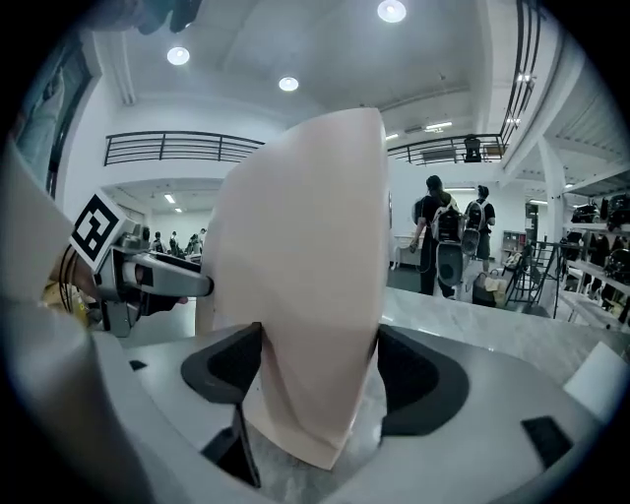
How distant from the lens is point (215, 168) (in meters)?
2.966

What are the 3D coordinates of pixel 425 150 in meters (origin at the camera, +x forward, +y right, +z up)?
(3.528, 3.393, 3.296)

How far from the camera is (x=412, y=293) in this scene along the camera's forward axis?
1.520 ft

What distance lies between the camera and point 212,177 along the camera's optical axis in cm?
296.2

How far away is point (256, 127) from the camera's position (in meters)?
3.683

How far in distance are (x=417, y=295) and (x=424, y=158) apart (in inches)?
213.31

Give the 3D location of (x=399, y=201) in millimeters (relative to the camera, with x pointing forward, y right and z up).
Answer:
(3068, 1849, 1211)

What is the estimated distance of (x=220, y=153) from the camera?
3.031 meters

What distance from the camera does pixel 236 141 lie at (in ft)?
10.789

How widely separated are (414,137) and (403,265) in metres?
6.746

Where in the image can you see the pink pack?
(306, 277)

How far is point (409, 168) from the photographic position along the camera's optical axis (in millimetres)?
2771

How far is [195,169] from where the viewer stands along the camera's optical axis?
2660 millimetres
